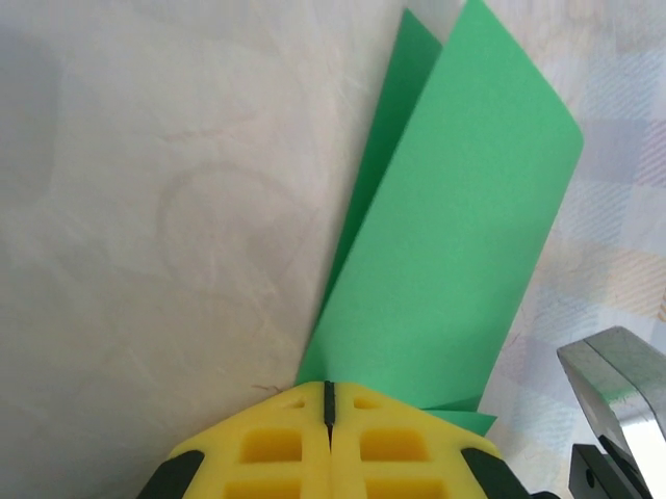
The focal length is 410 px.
Please compare point column 224, row 327 and point column 520, row 125 and say which is nearer to the camera.

point column 224, row 327

Please compare point column 466, row 312 and point column 600, row 273 and say which is nearer to the camera.

point column 466, row 312

Please compare point column 536, row 356 and point column 261, row 259 and say which is nearer to the camera.

point column 261, row 259

Work out how far point column 546, row 248 is from point column 261, row 259.

14.7 cm

